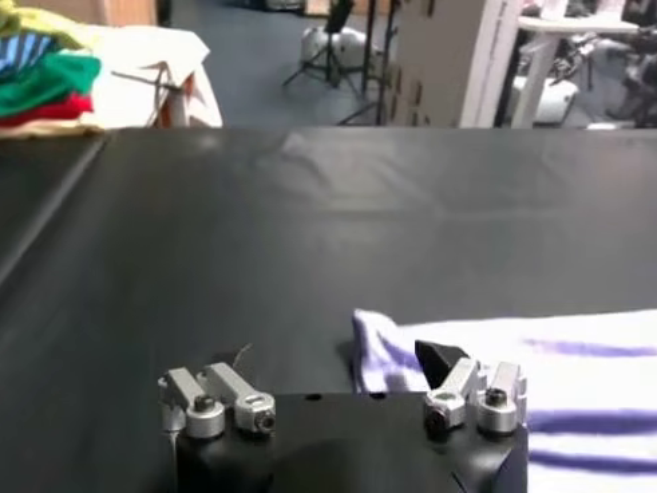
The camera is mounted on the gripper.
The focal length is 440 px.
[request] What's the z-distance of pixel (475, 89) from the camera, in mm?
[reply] Roughly 1286 mm from the viewpoint.
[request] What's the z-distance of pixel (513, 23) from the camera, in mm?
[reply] Roughly 1194 mm from the viewpoint.
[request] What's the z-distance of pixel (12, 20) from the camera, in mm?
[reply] Roughly 524 mm from the viewpoint.
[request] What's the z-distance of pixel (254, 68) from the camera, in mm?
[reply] Roughly 3513 mm from the viewpoint.
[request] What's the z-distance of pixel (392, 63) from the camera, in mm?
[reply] Roughly 2045 mm from the viewpoint.
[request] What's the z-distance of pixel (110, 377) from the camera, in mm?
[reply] Roughly 258 mm from the viewpoint.
